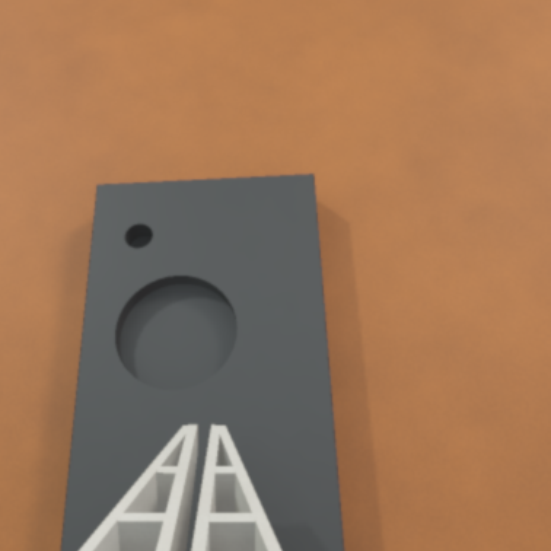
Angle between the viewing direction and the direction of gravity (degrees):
27°
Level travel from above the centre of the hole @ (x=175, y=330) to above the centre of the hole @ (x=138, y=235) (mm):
34mm
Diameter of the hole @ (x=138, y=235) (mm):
9mm
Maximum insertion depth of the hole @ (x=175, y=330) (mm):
6mm
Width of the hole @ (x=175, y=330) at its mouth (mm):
35mm
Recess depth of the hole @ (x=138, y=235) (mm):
7mm
